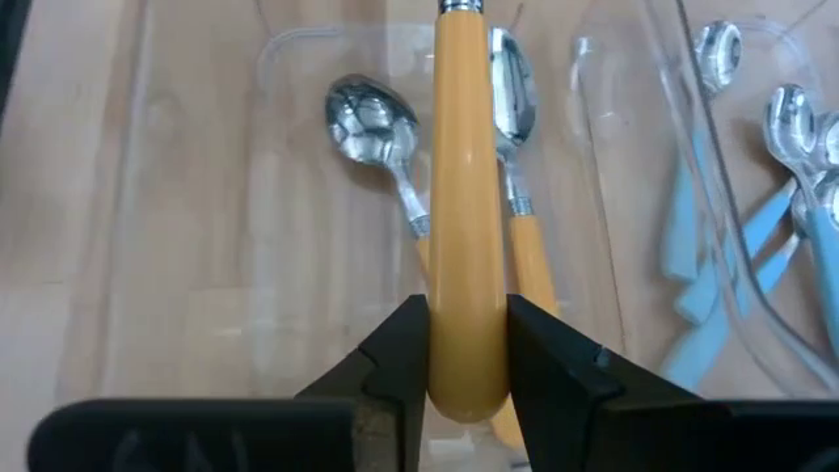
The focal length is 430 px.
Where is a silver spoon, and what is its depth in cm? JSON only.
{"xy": [371, 118], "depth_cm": 20.3}
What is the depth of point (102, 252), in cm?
18.7
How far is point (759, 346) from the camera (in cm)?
19.7
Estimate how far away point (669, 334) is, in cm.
19.6
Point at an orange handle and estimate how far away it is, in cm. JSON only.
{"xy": [467, 346], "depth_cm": 9.0}
